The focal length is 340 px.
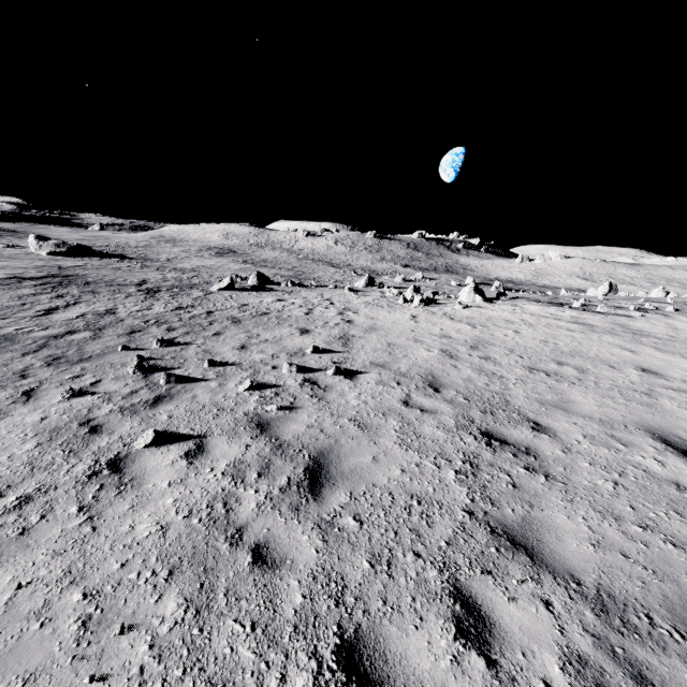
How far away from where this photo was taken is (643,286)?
60.7m

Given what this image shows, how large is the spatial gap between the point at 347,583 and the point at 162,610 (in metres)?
1.62

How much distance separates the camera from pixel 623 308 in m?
16.4

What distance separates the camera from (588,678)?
258cm

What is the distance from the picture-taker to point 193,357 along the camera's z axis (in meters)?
9.73

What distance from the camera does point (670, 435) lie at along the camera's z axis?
5902 mm

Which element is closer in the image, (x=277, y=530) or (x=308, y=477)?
(x=277, y=530)

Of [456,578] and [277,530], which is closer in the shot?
[456,578]

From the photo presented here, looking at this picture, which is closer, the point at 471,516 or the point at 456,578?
the point at 456,578

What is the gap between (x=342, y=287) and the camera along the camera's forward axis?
110 feet

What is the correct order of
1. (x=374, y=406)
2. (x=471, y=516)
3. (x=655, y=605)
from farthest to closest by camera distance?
(x=374, y=406) > (x=471, y=516) > (x=655, y=605)

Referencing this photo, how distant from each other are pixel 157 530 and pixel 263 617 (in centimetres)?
162

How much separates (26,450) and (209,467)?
114 inches

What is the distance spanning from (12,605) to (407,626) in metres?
3.39

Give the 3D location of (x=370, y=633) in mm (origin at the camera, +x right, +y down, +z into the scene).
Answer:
(226, 2394, 2832)

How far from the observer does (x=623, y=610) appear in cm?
307

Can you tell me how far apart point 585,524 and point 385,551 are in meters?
2.42

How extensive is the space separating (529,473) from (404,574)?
2.61 metres

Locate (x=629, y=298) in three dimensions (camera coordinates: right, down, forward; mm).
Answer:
(17268, -2689, 20734)

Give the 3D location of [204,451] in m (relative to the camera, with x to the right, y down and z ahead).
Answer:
(-2.12, 1.65, 5.25)

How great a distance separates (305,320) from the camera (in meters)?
15.4

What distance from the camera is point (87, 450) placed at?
17.1ft

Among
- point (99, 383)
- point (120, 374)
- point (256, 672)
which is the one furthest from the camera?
point (120, 374)
